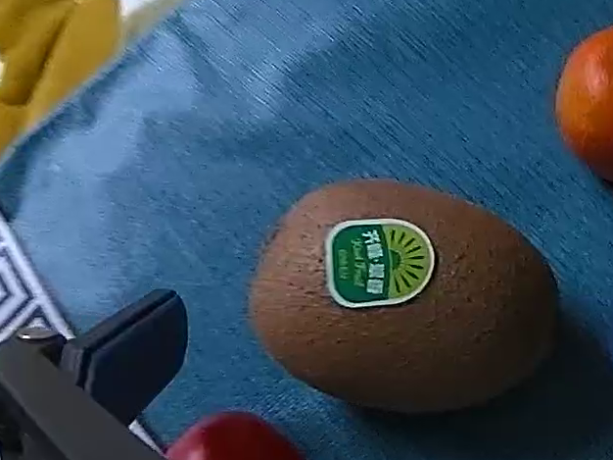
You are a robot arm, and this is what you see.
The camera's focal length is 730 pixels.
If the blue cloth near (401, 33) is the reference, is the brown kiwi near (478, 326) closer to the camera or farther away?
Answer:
Closer.
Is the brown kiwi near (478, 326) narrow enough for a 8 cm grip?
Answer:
Yes.
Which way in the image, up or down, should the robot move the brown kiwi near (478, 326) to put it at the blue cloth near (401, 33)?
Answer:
Up.
